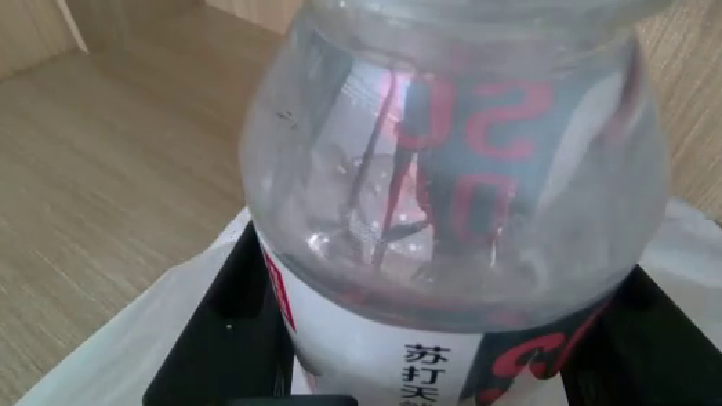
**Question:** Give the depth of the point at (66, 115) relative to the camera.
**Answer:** 36.3 cm

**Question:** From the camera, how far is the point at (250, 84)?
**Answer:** 39.8 cm

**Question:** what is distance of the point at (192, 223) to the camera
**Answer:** 29.9 cm

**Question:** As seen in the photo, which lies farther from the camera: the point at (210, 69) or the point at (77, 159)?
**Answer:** the point at (210, 69)

